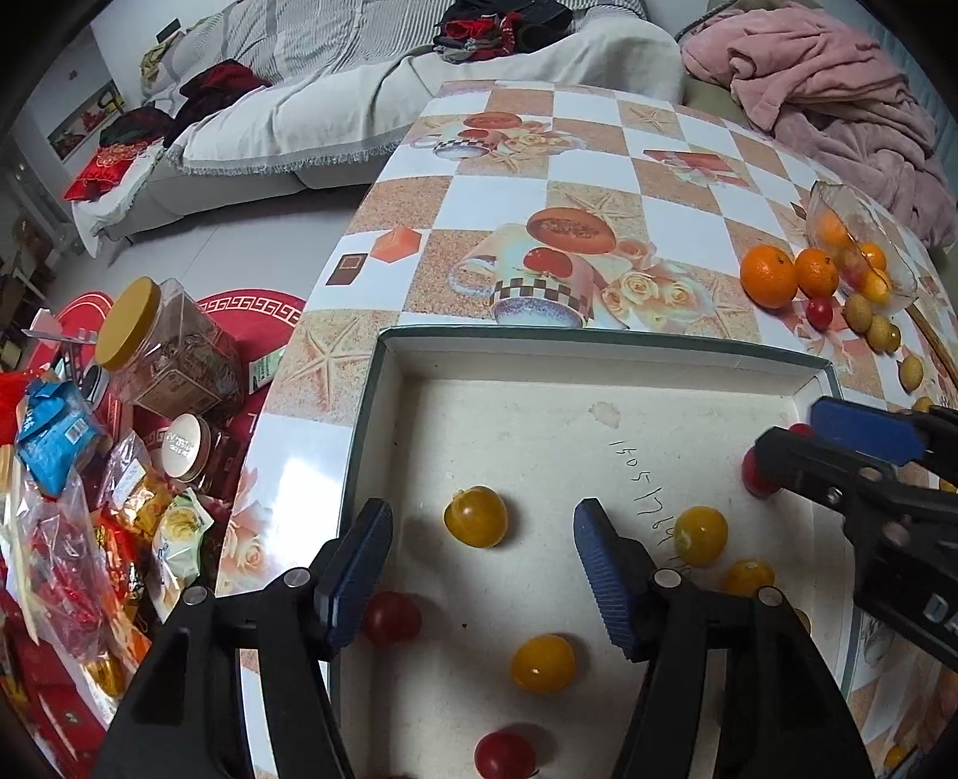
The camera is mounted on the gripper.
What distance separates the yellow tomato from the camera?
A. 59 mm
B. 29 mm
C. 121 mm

C

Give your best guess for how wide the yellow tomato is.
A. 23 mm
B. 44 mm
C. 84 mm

A

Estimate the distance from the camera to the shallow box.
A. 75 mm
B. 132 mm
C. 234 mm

B

